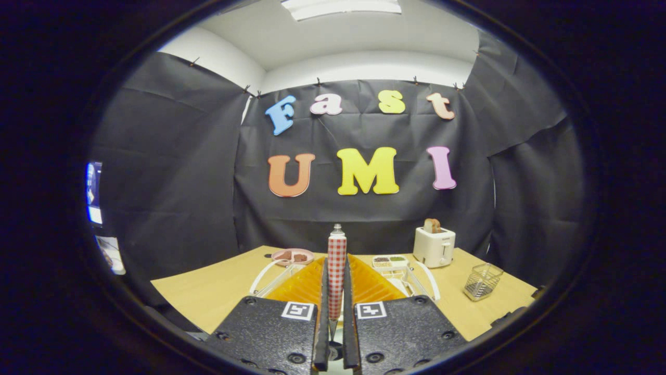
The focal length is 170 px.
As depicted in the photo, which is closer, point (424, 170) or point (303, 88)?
point (424, 170)

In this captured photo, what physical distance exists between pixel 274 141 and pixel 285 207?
0.53m

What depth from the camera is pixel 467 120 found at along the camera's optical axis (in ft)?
2.73

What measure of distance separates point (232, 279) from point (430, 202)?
1.05 meters

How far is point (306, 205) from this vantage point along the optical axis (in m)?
0.97

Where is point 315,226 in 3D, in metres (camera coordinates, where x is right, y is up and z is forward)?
(-0.132, -0.228, 0.947)

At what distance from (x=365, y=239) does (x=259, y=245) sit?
0.68m

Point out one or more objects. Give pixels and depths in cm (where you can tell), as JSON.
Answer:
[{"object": "spoon", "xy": [336, 271]}, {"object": "plate", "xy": [293, 258], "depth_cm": 73.7}]

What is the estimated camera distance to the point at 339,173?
0.97m

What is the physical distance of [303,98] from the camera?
107.6 centimetres

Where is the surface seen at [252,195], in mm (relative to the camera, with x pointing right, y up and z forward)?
(-541, -27, 962)

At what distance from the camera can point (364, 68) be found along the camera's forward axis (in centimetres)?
105.6

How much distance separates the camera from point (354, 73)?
3.477ft

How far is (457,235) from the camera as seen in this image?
31.61 inches

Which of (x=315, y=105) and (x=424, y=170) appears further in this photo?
(x=315, y=105)

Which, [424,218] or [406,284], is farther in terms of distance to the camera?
[424,218]

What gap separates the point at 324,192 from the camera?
0.97 metres

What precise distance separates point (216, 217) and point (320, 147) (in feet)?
2.69
